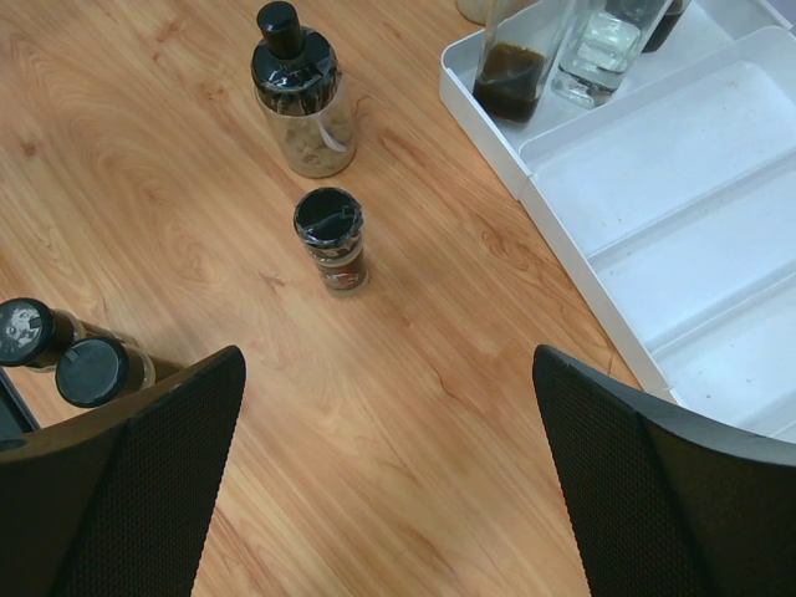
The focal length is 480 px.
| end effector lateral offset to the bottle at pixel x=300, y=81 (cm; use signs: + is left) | 5.9 |
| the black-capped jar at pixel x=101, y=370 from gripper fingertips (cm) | 19.9 |
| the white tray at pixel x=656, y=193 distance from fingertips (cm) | 34.9 |
